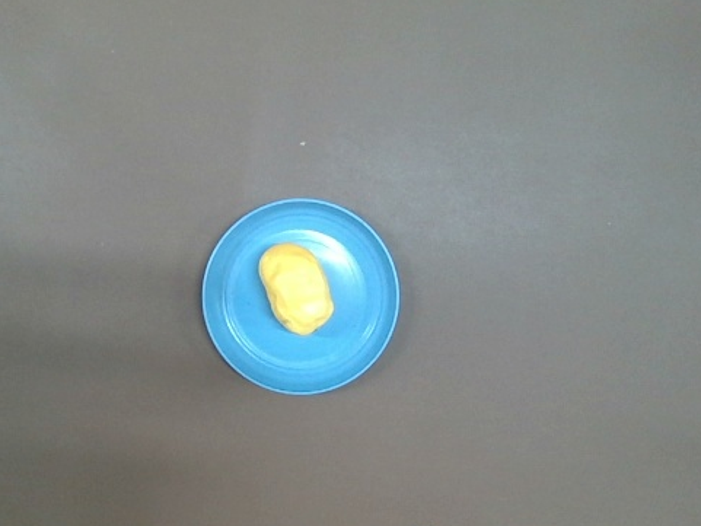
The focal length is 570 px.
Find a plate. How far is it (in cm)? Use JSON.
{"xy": [279, 360], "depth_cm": 59.2}
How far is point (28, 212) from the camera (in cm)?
59.1
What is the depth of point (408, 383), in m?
0.599
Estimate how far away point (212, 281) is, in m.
0.575
